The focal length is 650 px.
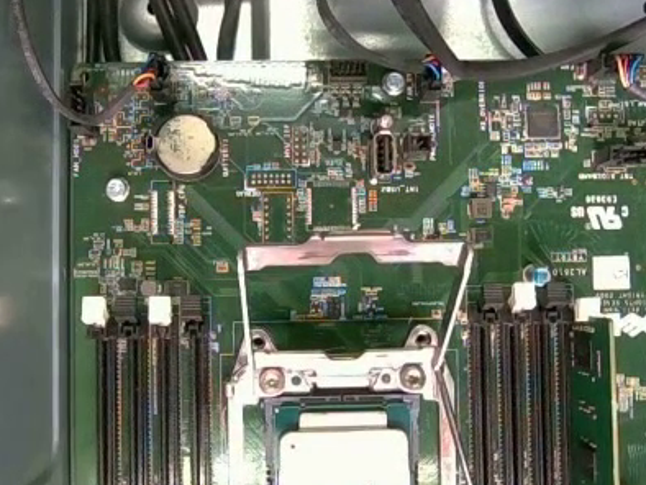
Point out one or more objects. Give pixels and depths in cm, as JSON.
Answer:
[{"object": "thin locking lever", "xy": [468, 480], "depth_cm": 21.4}, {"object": "cpu cover", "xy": [353, 249], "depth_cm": 21.9}, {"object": "green motherboard", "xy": [558, 213], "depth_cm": 22.6}]

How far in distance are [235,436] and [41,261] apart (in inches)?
3.30

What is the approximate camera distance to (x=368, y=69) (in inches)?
8.88

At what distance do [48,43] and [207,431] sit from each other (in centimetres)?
13.6

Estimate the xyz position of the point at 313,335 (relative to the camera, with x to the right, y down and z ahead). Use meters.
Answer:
(-0.003, 0.031, 0.218)

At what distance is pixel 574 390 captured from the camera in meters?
0.212

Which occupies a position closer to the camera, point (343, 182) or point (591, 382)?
point (591, 382)

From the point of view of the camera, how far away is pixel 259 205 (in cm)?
22.0

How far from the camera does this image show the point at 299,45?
0.784 feet

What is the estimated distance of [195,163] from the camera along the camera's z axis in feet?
0.703

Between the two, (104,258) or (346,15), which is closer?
(104,258)

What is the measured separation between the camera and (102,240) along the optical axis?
8.54 inches

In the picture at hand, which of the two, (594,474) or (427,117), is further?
(427,117)

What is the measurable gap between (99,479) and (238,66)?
0.145 meters

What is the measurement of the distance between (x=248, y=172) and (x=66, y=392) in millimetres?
94

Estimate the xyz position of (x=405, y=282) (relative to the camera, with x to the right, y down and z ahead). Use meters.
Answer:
(0.028, 0.014, 0.221)

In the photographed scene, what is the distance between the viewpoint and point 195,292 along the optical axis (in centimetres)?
21.7

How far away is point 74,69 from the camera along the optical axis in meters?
0.220
